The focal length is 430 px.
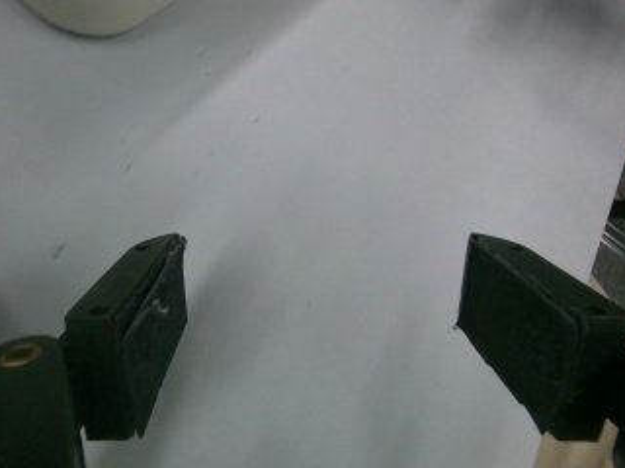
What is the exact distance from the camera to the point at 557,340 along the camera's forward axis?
0.070 m

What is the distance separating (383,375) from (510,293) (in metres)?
0.079

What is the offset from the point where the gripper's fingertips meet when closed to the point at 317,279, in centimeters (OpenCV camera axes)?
(0.0, 0.9, 3.9)

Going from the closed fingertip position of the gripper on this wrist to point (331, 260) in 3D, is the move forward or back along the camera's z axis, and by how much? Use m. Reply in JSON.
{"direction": "forward", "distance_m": 0.044}

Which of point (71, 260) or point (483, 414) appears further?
point (483, 414)

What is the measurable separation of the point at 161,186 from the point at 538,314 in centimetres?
11.8

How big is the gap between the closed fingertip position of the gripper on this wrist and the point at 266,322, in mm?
39

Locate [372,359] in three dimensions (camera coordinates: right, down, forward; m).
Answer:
(0.021, 0.044, 0.150)

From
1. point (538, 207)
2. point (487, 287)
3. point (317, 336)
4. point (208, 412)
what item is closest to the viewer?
point (487, 287)

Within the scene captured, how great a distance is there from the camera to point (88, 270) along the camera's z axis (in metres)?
0.126

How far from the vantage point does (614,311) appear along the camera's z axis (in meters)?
0.067

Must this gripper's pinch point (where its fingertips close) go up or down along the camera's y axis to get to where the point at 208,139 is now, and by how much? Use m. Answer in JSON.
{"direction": "up", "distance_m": 0.043}

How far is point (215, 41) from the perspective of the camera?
17.3 cm

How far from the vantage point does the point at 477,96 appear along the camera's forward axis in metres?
0.220

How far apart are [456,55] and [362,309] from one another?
0.494 ft

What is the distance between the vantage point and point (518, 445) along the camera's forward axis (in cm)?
16.0

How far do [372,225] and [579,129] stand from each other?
0.495 feet

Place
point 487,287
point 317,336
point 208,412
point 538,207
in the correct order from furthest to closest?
1. point 538,207
2. point 317,336
3. point 208,412
4. point 487,287

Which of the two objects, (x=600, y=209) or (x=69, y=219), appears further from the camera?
(x=600, y=209)

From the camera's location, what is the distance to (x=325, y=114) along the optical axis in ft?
0.592

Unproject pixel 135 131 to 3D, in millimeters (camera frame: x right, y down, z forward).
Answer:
(-63, -37, 147)

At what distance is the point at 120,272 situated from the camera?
0.249ft

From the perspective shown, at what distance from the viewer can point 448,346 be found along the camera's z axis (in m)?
0.163

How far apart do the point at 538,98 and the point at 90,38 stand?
0.222m

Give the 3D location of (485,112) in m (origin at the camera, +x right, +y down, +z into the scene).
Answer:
(0.086, -0.061, 0.218)

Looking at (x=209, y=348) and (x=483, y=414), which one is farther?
(x=483, y=414)

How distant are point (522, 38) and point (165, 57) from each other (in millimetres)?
206
